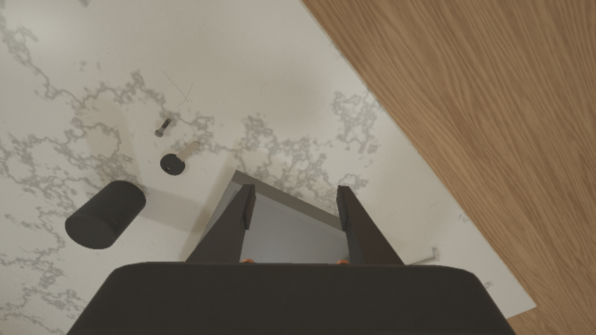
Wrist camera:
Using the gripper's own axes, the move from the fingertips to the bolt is 11.8cm to the left, 1.0cm up and 7.9cm forward.
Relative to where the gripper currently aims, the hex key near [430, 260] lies 15.9cm to the right and 15.6cm down.
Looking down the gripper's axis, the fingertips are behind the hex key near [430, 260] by 7.5cm.
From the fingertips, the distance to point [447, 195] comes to 18.7cm.
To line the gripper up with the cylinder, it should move 16.3cm to the left and 5.1cm down.
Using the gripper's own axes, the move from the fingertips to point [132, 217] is 15.8cm to the left, 7.2cm down and 5.5cm forward.
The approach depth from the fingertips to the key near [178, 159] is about 8.0cm.
